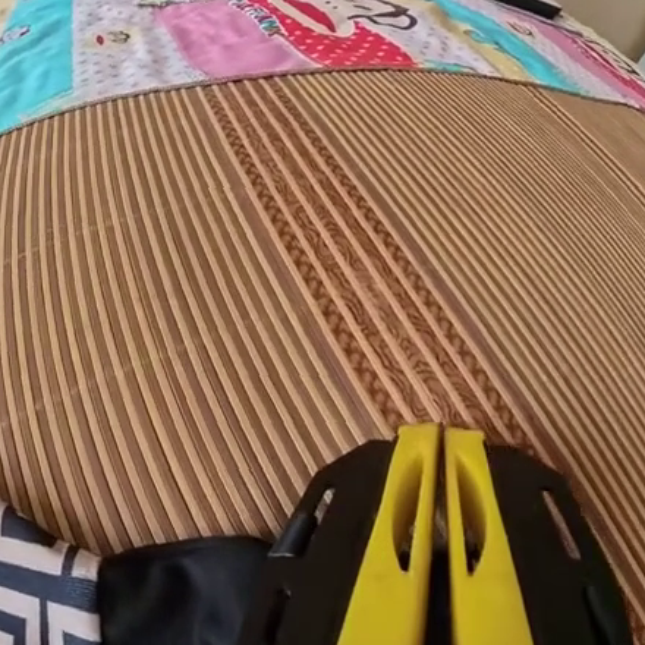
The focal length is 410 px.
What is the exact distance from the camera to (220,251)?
0.19 metres

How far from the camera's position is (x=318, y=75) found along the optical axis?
1.041 ft

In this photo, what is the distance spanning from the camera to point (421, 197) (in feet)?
0.74

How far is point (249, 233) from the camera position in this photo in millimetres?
194

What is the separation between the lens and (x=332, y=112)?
0.911 feet

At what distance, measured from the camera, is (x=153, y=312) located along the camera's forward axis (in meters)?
0.16

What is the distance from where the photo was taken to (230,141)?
243mm
